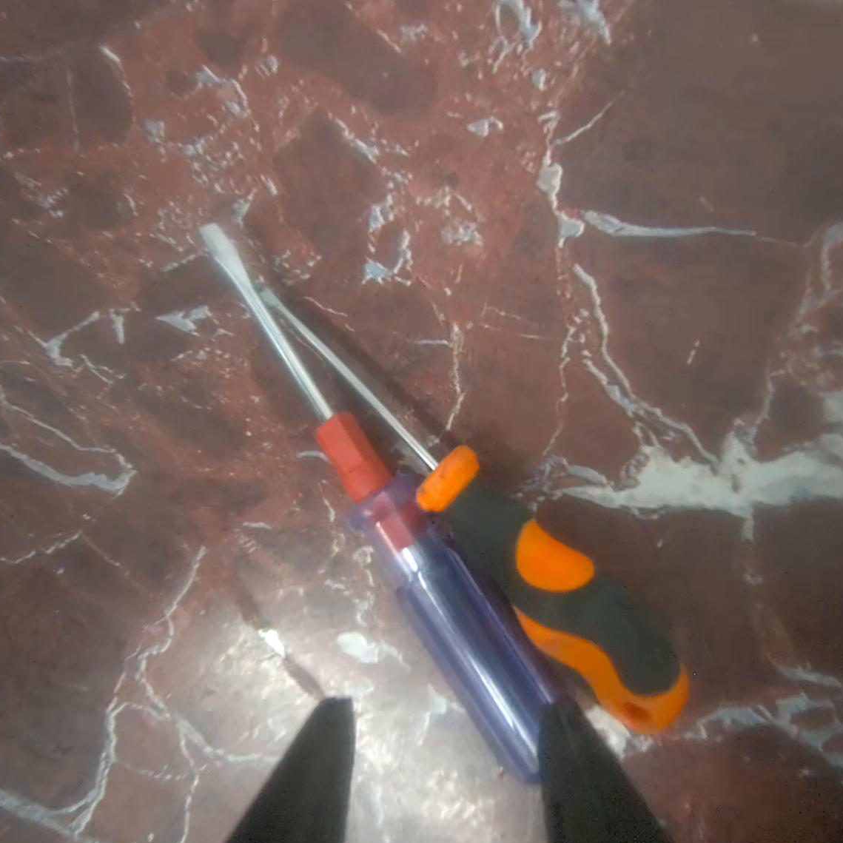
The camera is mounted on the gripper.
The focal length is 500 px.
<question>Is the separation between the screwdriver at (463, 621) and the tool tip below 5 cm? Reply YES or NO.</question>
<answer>YES</answer>
